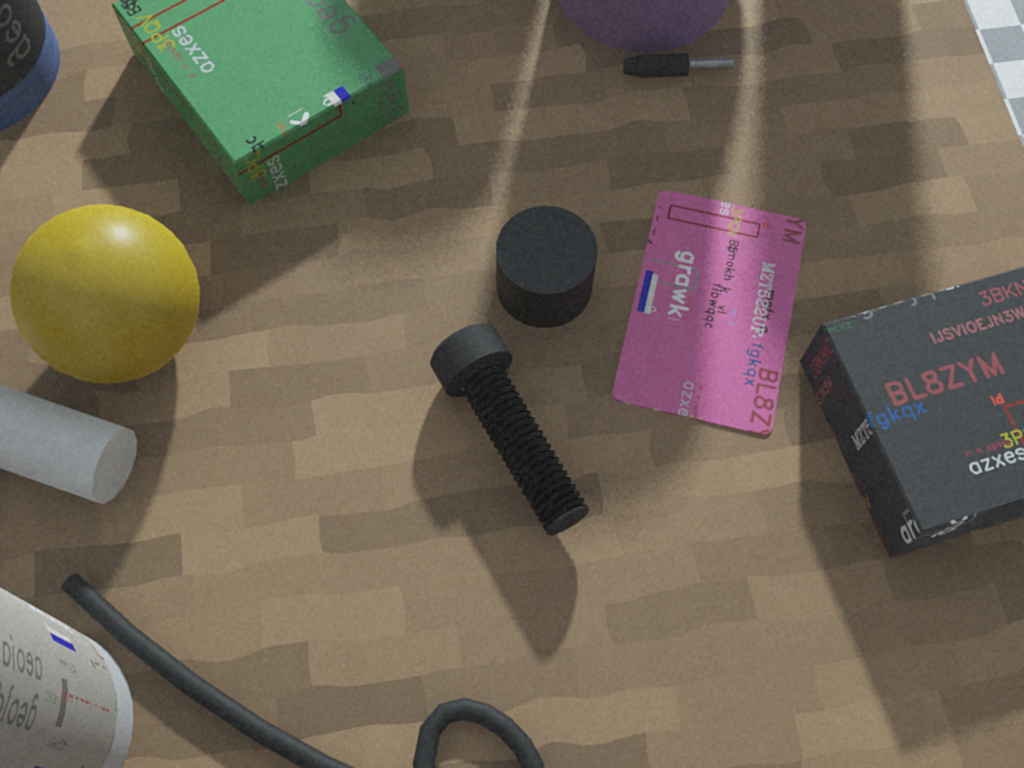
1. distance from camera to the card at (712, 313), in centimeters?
Approx. 38.2 cm.
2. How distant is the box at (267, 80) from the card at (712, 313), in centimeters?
Approx. 17.6 cm.
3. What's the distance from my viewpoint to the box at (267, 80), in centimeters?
Approx. 38.8 cm.
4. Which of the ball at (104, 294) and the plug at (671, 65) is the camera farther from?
The plug.
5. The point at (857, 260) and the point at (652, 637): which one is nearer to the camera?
The point at (652, 637).
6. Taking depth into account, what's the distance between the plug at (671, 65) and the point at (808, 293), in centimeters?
Approx. 10.3 cm.
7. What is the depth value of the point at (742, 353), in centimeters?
Approx. 37.6 cm.
